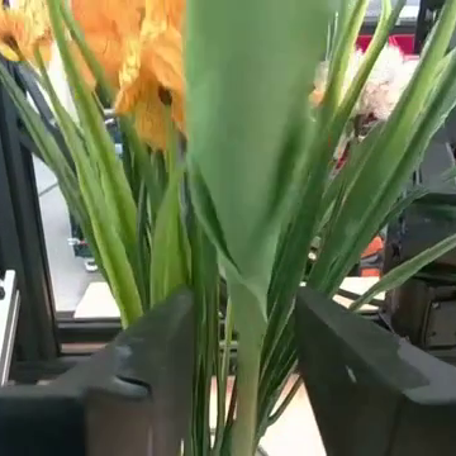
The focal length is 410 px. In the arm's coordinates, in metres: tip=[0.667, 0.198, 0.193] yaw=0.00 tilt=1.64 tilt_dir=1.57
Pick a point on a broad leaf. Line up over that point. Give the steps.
Broad leaf: pixel (245, 190)
Spot straight below the gripper: (251, 374)
Gap right in the image ≈ -0.001 m
Gap up in the image ≈ -0.010 m, after correcting for the viewing angle (in raw pixels, the point is above the landing spot)
Image right, in the arm's axes = (cos(yaw), sin(yaw)) = (cos(0.00), sin(0.00)) = (1.000, 0.000)
Image up, in the arm's axes = (-sin(yaw), cos(yaw)) = (0.000, 1.000)
Move = gap right · image right + gap up · image up = -0.001 · (1.000, 0.000) + (-0.010) · (0.000, 1.000) = (-0.001, -0.010) m
Goal = tip + move = (0.667, 0.198) + (-0.001, -0.010) = (0.666, 0.188) m
Distance to move = √((-0.001)² + (-0.010)²) = 0.010 m
Lined up already (within 0.02 m)? 0.010 < 0.02, so yes
